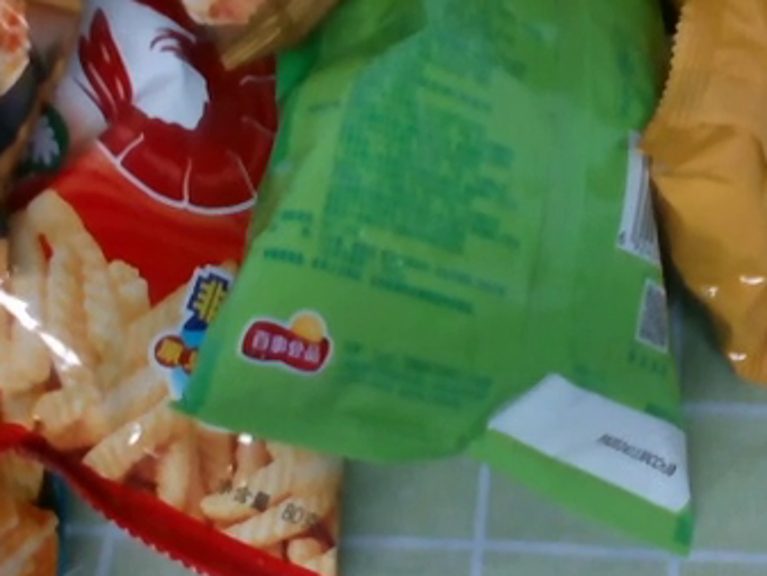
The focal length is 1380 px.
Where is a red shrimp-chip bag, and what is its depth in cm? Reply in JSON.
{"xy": [60, 358], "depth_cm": 33.2}
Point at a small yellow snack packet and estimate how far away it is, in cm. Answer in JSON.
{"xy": [733, 137], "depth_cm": 32.7}
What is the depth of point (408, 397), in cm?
29.5
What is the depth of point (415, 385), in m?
0.294
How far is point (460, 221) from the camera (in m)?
0.298
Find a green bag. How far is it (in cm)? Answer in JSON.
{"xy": [449, 290], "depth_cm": 29.5}
